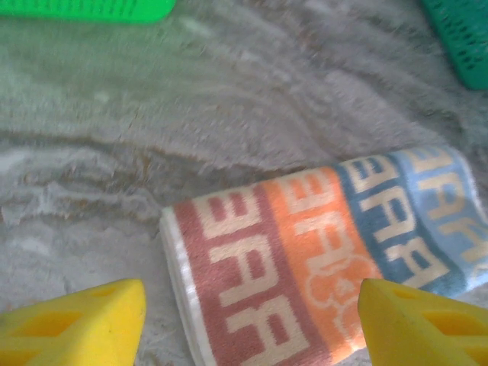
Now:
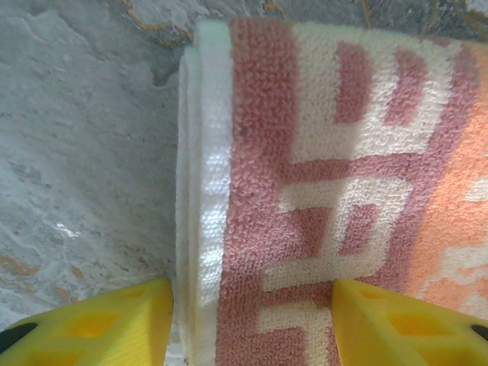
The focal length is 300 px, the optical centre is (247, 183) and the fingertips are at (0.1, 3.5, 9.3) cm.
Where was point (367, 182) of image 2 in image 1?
[245, 240]
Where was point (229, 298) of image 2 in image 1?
[207, 312]
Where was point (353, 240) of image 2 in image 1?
[256, 269]
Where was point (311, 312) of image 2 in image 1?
[254, 313]
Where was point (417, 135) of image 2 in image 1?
[254, 215]
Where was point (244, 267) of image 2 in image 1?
[208, 293]
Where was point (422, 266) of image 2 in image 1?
[299, 272]
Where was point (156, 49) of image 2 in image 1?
[149, 227]
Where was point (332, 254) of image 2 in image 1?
[249, 279]
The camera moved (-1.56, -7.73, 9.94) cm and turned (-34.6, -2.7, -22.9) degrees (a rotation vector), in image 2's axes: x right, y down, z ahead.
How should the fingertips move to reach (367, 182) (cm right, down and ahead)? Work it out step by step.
Same point in image 1: (245, 240)
Lens distortion: small
Corrected for the turn = (245, 240) rotated by (34.6, 2.7, 22.9) degrees = (275, 53)
Shift in y = 53 - 182 = -129 px
Pixels from centre = 53 - 183 = -130 px
Depth = (focal length × move down - pixels from centre × move ahead) / shift = (300 × (-7.73) - (-130) × 9.94) / (-129) = (-2319 - (-1292.2)) / (-129) = -1026.8 / (-129) = 8.0 cm
Right of the camera = (x - centre x) × depth / focal length = (367 - 247) × 8.0 / 300 = 3.2 cm
Down from the camera = (y - centre y) × depth / focal length = (182 - 183) × 8.0 / 300 = 0.0 cm
From the fingertips = (right, down, depth) - fingertips = (3.2, 0.0, 8.0) - (0.1, 3.5, 9.3) = (3.1, -3.5, -1.3) cm
Would closing now pinch that exact spot? no
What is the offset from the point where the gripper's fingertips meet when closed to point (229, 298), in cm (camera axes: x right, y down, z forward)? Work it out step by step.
Same point in image 1: (207, 312)
Lens distortion: small
Corrected for the turn = (207, 312) rotated by (34.6, 2.7, 22.9) degrees = (214, 106)
Shift in y = 106 - 298 = -192 px
Pixels from centre = 106 - 183 = -77 px
Depth = (focal length × move down - pixels from centre × move ahead) / shift = (300 × (-7.73) - (-77) × 9.94) / (-192) = (-2319 - (-765.38)) / (-192) = -1553.62 / (-192) = 8.1 cm
Right of the camera = (x - centre x) × depth / focal length = (229 - 247) × 8.1 / 300 = -0.5 cm
Down from the camera = (y - centre y) × depth / focal length = (298 - 183) × 8.1 / 300 = 3.1 cm
From the fingertips = (right, down, depth) - fingertips = (-0.5, 3.1, 8.1) - (0.1, 3.5, 9.3) = (-0.6, -0.4, -1.2) cm
Would closing now pinch that exact spot? yes
